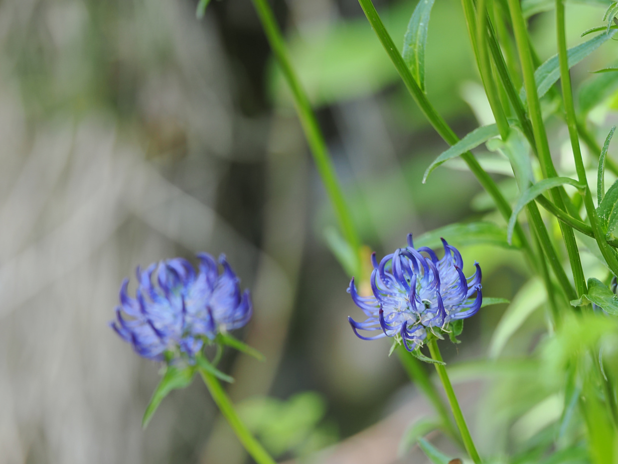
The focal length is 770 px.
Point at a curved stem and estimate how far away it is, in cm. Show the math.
Position in the image: (453, 401)
Opposite edges: (431, 335), (476, 463)
Apparent size = sqrt((476 - 431)^2 + (463 - 335)^2) = 136 px
Real size: about 2.2 cm
Distance from the camera = focal length * real size / apparent size = 770 * 2.2 / 136 = 12.5 cm
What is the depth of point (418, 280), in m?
0.129
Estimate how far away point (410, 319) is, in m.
0.128
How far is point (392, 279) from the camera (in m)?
0.132
